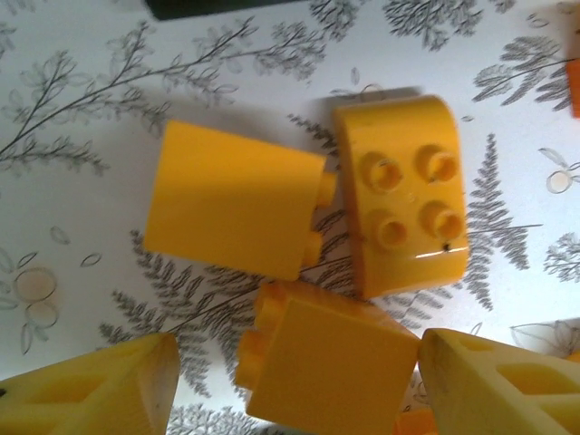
Starting at the middle of the photo, does the path to the yellow-orange lego at pixel 397,147 head towards or away from the left border?
(A) away from (B) towards
A
Looking from the camera, on which side of the yellow brick at pixel 236,198 would you fail to find the yellow-orange lego at pixel 397,147, left or right?
(A) left (B) right
A
